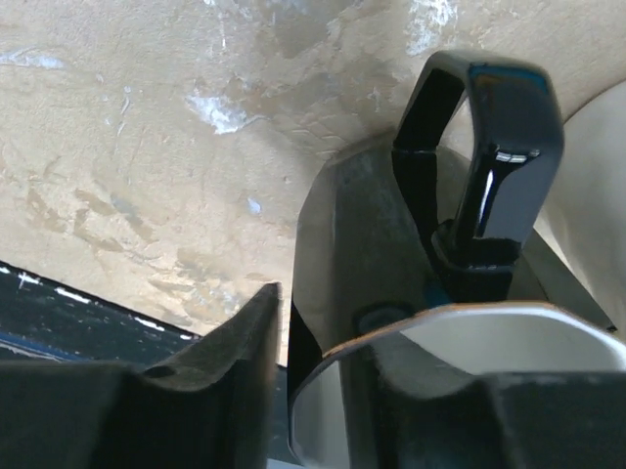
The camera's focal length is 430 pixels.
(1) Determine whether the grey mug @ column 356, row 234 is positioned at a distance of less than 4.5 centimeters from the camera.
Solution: No
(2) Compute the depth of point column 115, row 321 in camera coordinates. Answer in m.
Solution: Looks like 0.251 meters.
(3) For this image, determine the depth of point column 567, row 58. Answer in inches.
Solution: 6.2 inches or so.
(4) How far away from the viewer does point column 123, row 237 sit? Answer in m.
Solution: That's 0.211 meters.
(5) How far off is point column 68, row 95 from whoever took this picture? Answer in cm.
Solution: Estimated at 16.1 centimeters.
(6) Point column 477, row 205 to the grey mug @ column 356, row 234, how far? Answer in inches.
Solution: Somewhere around 1.4 inches.
